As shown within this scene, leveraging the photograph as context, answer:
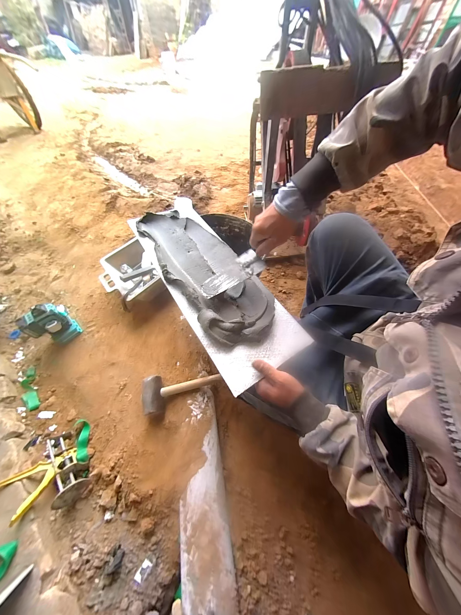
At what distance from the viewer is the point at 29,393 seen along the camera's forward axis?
73.8 cm

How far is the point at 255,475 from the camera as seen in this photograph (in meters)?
0.586

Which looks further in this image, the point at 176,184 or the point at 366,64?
the point at 176,184

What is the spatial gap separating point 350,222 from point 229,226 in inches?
15.86

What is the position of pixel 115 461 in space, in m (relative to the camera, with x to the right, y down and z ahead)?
(-0.345, 0.460, 0.588)

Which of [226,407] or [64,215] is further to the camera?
[64,215]

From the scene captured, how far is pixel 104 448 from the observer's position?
61.9 centimetres

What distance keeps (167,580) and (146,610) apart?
0.194 feet

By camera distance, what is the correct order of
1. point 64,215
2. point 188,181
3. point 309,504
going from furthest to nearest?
point 188,181
point 64,215
point 309,504

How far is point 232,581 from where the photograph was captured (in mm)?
446

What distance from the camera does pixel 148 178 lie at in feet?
6.439

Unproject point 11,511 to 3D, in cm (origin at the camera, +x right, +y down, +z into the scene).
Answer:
(-56.4, 52.5, 50.6)

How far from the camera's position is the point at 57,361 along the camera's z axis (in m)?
0.808

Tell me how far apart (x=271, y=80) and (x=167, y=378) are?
1.027m

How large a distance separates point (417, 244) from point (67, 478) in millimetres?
1725

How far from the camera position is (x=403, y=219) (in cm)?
109.9

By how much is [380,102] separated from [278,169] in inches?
37.85

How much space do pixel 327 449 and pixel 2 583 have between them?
777mm

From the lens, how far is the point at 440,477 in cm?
12.2

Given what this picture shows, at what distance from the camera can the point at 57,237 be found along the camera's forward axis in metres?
1.386

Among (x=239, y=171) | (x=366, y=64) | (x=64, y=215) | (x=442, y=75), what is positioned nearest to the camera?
(x=442, y=75)

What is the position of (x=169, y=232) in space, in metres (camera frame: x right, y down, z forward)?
(-0.185, -0.229, 0.596)

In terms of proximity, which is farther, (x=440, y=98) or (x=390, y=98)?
(x=390, y=98)
